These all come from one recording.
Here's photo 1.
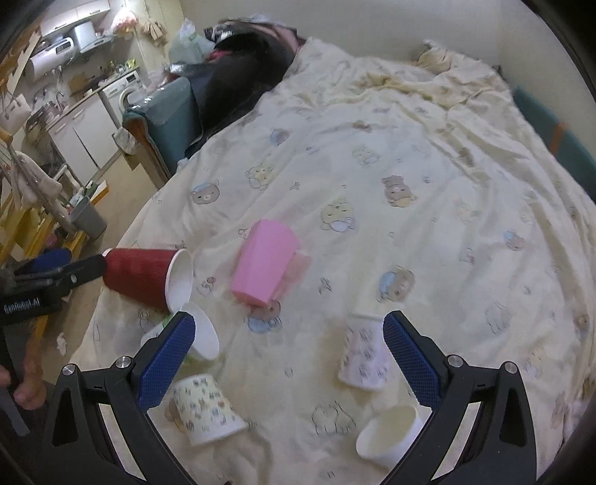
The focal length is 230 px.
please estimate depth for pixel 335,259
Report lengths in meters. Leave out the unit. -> 0.304
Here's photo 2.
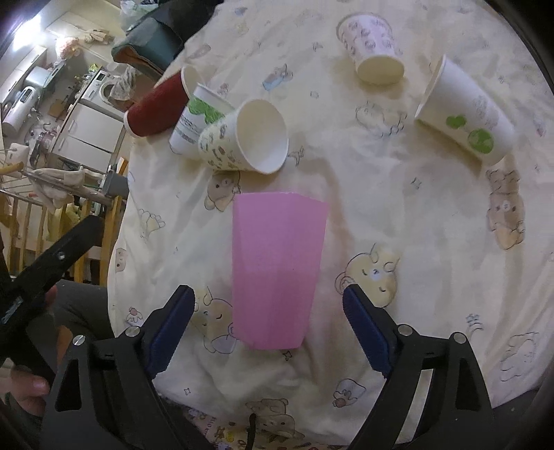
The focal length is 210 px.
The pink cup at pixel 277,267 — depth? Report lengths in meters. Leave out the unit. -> 0.119
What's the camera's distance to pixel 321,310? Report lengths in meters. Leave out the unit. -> 0.149
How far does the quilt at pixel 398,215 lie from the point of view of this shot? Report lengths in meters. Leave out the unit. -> 0.142
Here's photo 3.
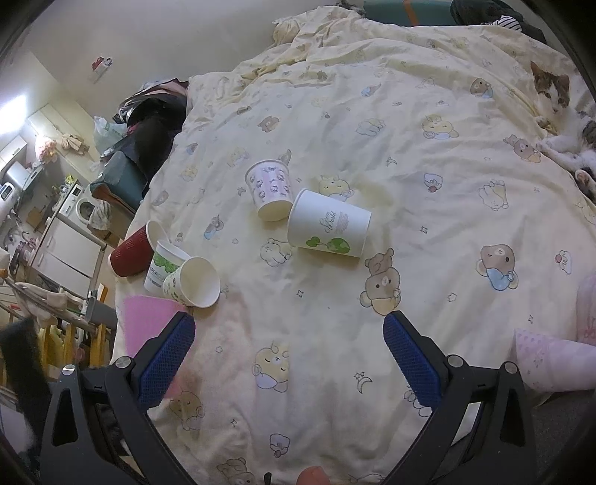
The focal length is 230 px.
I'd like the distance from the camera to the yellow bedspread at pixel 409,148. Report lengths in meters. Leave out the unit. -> 0.277
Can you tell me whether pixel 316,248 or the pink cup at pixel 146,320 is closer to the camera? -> pink cup at pixel 146,320
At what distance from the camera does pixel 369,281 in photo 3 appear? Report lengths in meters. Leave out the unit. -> 0.232
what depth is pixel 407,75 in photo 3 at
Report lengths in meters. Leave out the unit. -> 0.373
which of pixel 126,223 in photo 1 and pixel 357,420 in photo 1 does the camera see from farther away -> pixel 126,223 in photo 1
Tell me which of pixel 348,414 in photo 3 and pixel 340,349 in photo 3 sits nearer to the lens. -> pixel 348,414 in photo 3
